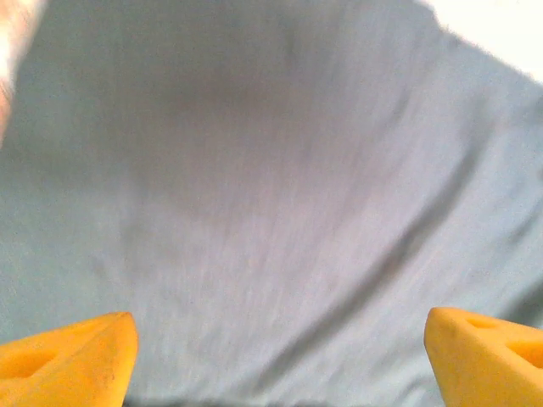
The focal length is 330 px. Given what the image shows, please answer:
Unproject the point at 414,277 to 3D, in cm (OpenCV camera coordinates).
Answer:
(9.3, 4.9, 21.9)

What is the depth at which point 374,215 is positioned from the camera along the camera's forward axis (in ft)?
0.671

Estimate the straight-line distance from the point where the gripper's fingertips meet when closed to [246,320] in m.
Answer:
0.092

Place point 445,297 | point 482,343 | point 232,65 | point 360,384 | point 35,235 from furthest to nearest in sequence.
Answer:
point 445,297
point 360,384
point 232,65
point 35,235
point 482,343

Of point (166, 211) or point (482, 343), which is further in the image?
point (166, 211)

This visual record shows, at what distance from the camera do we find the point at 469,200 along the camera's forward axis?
23.2cm

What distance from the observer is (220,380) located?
17.6 centimetres

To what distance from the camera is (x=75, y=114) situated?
146 mm

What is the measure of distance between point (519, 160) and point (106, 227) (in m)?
0.284

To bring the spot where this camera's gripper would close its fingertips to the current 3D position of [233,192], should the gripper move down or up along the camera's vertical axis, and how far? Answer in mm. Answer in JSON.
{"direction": "up", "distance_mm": 40}

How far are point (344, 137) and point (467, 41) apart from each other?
0.388 feet

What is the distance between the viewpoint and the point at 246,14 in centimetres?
16.9

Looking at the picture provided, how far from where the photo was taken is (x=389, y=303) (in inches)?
8.38

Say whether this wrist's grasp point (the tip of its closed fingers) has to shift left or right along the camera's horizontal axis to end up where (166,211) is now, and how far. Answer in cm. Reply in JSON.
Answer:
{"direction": "left", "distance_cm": 5.5}

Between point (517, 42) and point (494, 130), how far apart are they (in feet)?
0.219

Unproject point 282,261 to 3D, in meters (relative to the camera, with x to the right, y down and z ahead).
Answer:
(0.005, 0.032, 0.185)

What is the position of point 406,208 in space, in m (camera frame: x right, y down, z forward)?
(0.086, 0.003, 0.213)

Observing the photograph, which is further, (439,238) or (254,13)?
(439,238)

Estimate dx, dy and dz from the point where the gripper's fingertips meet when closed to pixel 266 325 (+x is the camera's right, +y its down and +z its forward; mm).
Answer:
(-6, 33, 90)

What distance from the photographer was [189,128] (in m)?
0.163

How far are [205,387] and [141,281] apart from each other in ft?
0.223

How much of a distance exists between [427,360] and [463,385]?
0.576 feet

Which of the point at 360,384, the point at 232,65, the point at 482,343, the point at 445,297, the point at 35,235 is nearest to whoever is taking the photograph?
the point at 482,343

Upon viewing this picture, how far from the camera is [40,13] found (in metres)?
0.139

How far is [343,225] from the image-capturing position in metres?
0.197

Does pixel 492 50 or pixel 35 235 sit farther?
pixel 492 50

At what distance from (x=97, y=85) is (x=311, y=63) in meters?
0.110
